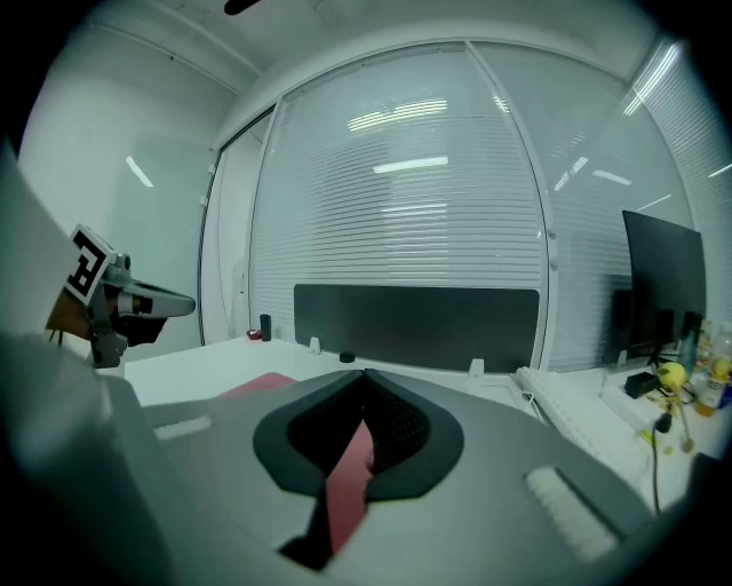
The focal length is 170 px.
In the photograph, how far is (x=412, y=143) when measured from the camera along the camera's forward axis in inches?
19.83

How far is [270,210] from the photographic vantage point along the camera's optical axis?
773mm

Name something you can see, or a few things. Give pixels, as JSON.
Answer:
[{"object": "mat", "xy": [347, 481]}]

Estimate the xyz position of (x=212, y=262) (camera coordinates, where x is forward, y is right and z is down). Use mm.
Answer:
(1555, -1692, -262)

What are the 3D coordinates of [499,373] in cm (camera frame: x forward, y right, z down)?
(38.4, 37.4, 24.3)

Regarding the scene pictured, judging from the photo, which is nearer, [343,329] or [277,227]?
[343,329]

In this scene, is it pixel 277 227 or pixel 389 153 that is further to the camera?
pixel 277 227

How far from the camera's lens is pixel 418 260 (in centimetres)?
50.8

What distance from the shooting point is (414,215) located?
1.672ft

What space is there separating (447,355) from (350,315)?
1.040 feet

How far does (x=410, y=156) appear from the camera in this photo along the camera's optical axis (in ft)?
1.671

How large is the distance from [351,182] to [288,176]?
37.8cm

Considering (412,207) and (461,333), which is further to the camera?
(412,207)

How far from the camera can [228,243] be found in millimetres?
1724

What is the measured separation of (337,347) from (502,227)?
2.111ft

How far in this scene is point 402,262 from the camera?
528 millimetres

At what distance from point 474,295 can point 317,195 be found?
0.673 meters

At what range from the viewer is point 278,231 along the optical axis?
0.744 m
